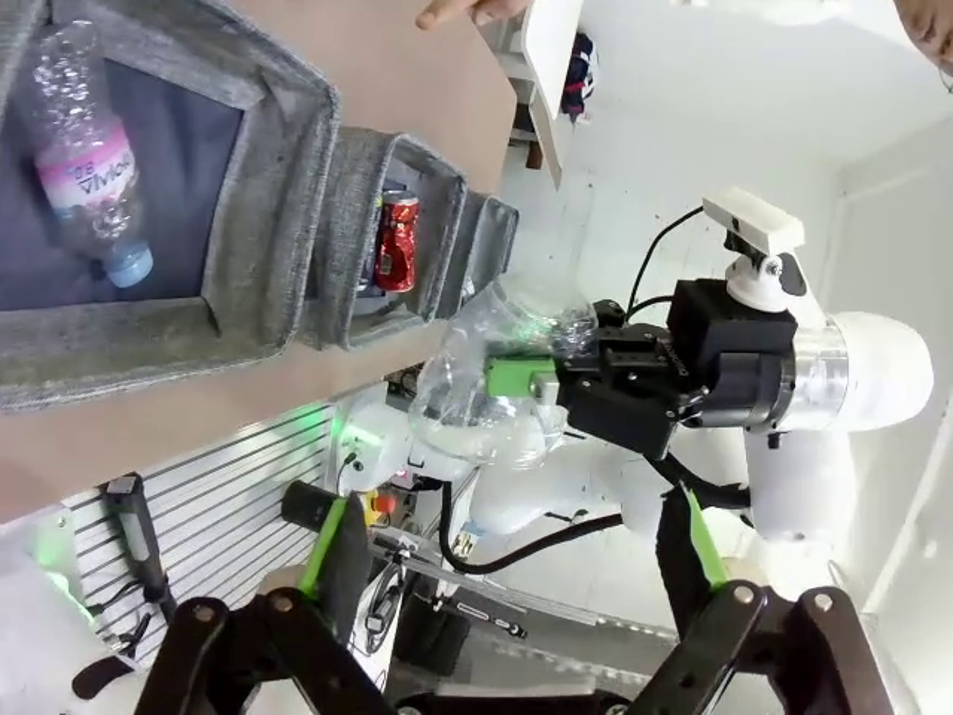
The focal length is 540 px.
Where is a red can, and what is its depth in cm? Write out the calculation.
Pixel: (395, 274)
Edges: (393, 291), (399, 191)
Span in pixels = √((399 − 393)² + (291 − 191)²) = 100 px
Physical span ≈ 12.9 cm
Depth = focal length × physical span ÷ span in pixels = 540 × 12.9 ÷ 100 = 69.7 cm
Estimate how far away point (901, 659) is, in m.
1.353
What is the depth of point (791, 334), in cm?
28.7
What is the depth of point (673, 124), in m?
3.207
